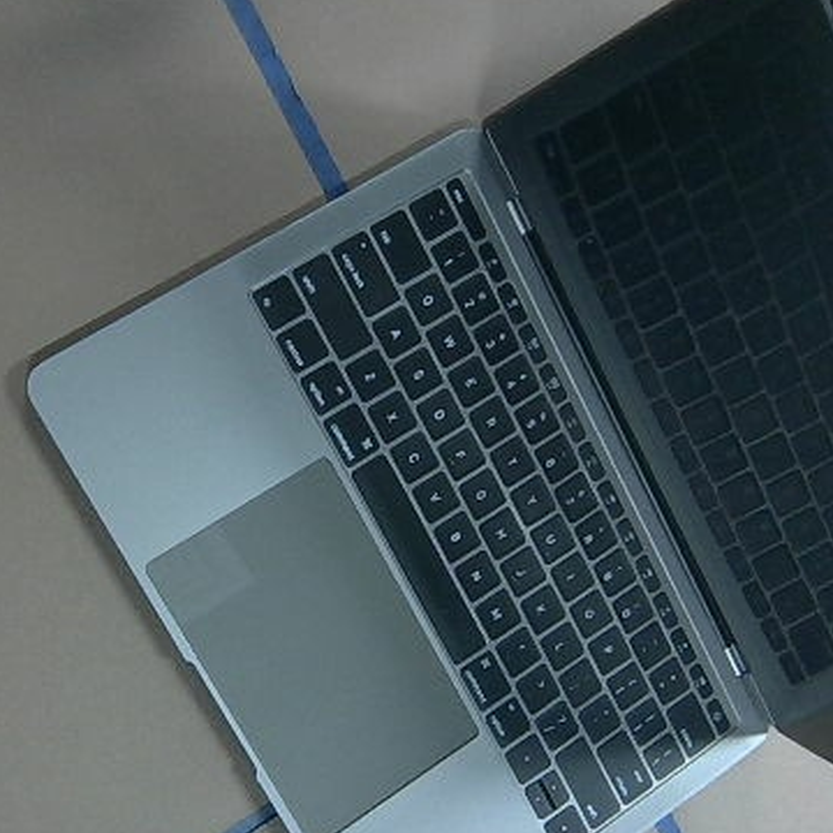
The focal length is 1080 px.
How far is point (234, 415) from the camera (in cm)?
42.1
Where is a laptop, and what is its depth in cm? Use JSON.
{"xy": [577, 461], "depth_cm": 46.1}
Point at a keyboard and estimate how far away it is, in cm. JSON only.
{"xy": [408, 336], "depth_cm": 43.8}
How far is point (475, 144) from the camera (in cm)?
44.1
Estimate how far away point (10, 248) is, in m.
0.397
